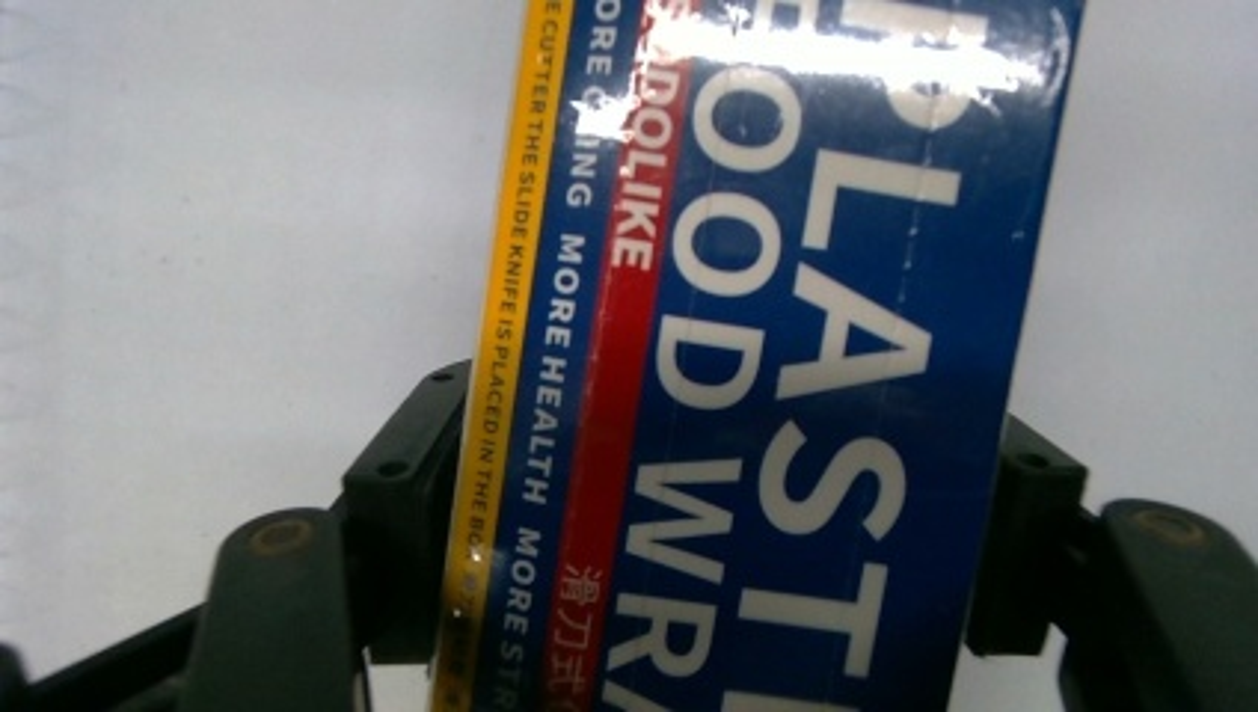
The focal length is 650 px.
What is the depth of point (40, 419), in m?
0.120
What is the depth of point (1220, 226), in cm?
11.3
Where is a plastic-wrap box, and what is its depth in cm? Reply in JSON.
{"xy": [775, 173], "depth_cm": 5.3}
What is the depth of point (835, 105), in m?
0.052
